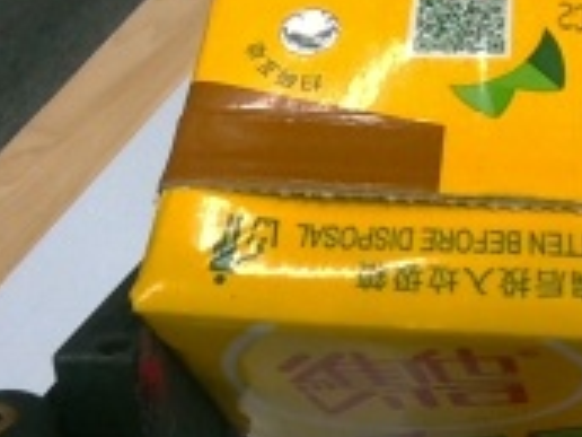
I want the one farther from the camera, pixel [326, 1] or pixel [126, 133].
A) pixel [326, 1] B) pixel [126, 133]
B) pixel [126, 133]
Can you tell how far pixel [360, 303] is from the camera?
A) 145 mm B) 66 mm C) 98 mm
B) 66 mm
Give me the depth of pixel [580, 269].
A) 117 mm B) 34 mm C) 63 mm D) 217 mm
C) 63 mm
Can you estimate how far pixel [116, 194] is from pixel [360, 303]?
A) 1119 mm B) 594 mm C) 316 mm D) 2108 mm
C) 316 mm
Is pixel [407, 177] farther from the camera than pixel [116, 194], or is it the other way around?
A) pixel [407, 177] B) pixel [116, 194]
B) pixel [116, 194]
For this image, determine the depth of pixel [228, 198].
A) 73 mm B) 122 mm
A) 73 mm
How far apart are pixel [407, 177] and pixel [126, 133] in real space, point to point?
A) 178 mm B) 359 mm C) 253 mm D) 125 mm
B) 359 mm
